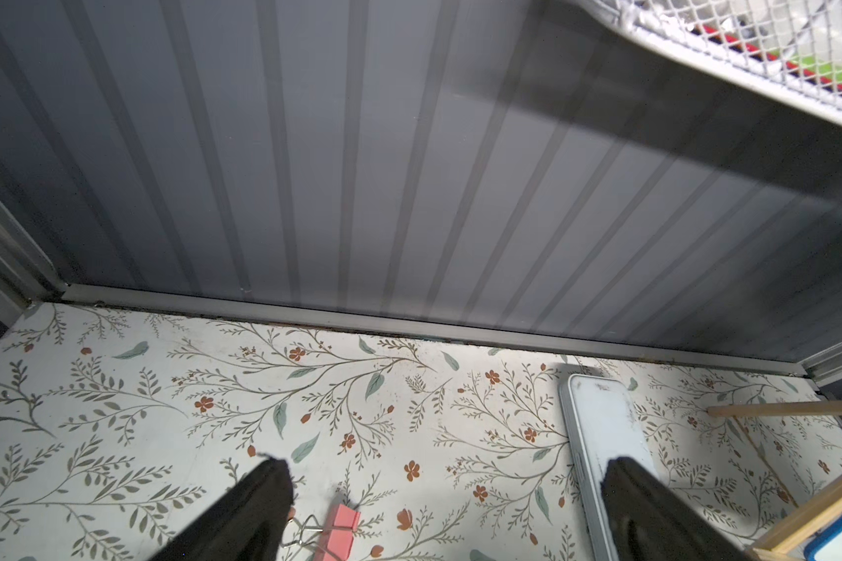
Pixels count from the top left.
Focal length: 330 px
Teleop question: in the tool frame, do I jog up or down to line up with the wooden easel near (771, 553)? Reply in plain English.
In the gripper frame, the vertical direction toward the wooden easel near (771, 553) is down.
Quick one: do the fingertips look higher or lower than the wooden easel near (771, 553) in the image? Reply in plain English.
The fingertips are higher in the image.
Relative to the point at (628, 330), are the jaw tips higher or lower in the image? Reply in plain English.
In the image, the jaw tips appear lower than the point at (628, 330).
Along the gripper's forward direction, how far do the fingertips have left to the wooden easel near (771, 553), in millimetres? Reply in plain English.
Counting only the direction the gripper points, the wooden easel near (771, 553) is ahead of the jaw tips by 103 mm.
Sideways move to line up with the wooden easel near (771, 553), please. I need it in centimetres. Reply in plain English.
The left/right gap between the gripper fingers and the wooden easel near (771, 553) measures 29.6 cm right.
